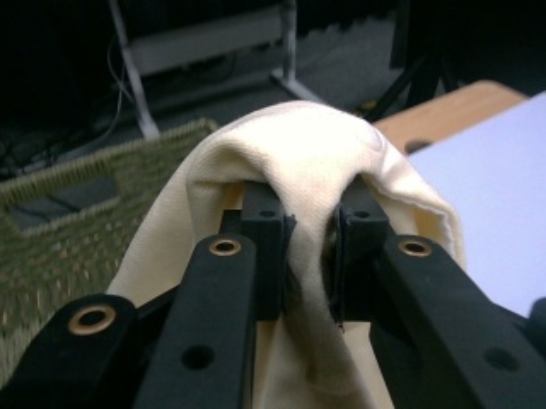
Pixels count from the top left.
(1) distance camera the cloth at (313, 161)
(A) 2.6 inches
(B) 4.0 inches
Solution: B
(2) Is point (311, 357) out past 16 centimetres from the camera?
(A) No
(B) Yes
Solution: A
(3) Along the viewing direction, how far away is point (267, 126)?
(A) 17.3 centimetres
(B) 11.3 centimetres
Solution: B
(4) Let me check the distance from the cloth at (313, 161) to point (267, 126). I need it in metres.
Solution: 0.021 metres.
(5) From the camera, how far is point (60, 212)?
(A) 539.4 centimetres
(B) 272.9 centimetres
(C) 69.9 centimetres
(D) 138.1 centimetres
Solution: D
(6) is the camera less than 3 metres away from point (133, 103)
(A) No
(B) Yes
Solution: B
